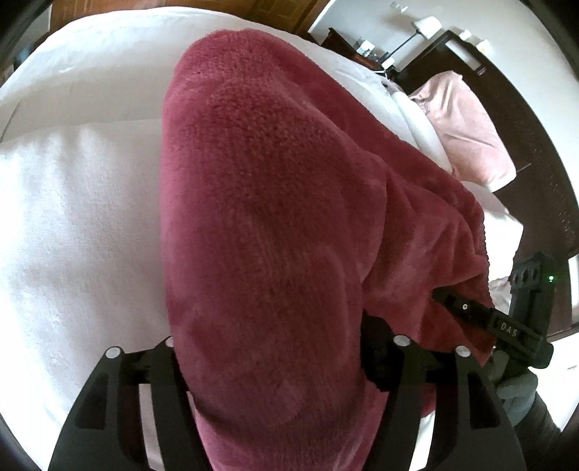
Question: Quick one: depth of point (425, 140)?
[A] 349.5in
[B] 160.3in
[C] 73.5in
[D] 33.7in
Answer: D

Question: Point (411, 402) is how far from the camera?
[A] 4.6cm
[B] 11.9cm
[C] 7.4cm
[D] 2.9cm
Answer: A

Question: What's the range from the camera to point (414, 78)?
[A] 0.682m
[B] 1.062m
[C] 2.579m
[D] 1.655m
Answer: B

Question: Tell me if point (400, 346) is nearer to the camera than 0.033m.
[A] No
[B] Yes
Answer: A

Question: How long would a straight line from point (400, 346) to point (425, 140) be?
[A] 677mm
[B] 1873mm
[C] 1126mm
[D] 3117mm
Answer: C

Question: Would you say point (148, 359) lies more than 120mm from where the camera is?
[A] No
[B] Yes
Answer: A

